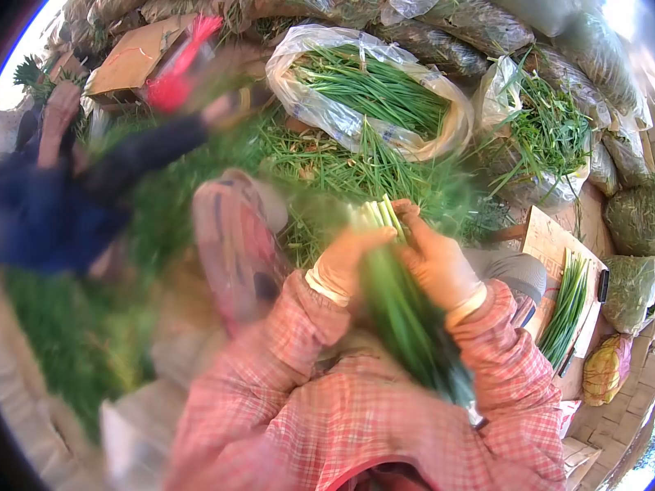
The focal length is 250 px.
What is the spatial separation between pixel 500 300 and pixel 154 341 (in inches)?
37.11

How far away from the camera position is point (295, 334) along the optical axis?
0.918ft

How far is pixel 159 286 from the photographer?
2.346 ft

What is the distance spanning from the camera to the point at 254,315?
1.114 feet

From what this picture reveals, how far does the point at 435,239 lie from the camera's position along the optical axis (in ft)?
0.823

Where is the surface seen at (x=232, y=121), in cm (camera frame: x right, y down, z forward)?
(-33.6, -42.4, 75.1)

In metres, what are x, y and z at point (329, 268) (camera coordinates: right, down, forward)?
(0.002, 0.027, 0.289)

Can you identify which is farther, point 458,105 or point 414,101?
point 414,101

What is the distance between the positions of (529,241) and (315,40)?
29.90 inches

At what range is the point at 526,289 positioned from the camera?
312 mm

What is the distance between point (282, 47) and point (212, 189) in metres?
0.535

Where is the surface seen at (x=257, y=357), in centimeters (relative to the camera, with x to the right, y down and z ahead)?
(-8.6, 13.3, 27.3)

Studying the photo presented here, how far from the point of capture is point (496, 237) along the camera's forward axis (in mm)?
667

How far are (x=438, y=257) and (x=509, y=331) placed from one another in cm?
12.6

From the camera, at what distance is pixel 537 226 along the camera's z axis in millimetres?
451

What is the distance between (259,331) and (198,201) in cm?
19.3

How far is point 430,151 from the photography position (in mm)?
598

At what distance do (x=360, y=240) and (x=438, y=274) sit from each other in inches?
3.63

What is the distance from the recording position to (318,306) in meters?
0.281
